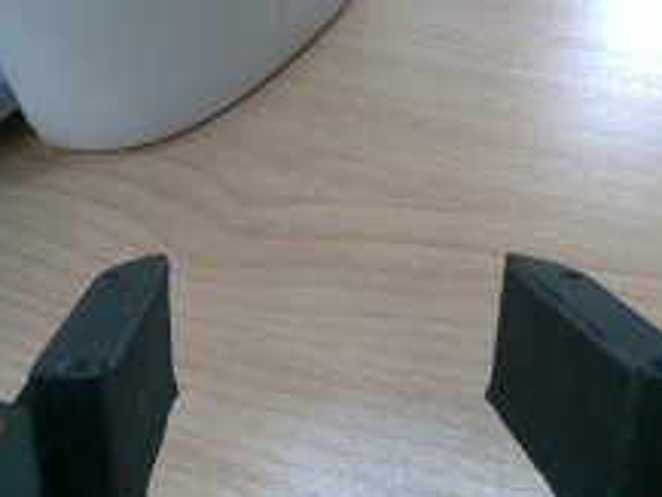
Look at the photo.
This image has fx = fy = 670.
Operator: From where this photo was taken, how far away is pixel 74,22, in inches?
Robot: 6.8 in
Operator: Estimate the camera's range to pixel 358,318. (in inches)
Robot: 6.4 in
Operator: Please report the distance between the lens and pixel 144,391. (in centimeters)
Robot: 8.2 cm
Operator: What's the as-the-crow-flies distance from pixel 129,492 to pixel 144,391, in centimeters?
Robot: 1.3 cm
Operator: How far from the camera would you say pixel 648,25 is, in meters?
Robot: 0.241 m
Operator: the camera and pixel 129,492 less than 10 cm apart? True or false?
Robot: true
